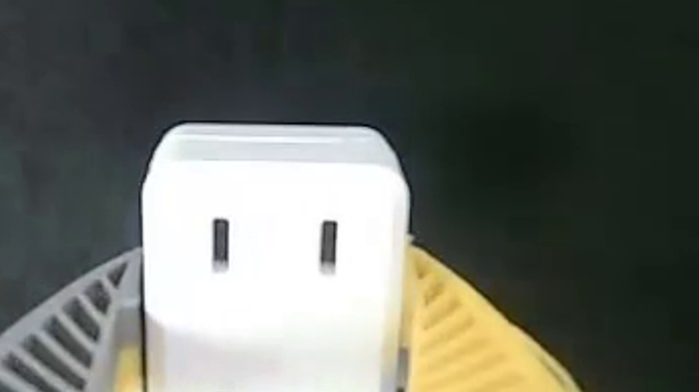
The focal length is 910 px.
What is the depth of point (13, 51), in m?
0.140
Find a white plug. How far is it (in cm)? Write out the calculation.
Location: (276, 226)
Endpoints: (147, 342), (396, 342)
Span in pixels = 396 - 147 = 249 px
Actual span ≈ 3.1 cm
Distance from the camera = focal length × actual span / span in pixels = 910 × 3.1 / 249 = 11.3 cm
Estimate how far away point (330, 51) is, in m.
0.134
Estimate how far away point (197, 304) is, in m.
0.111
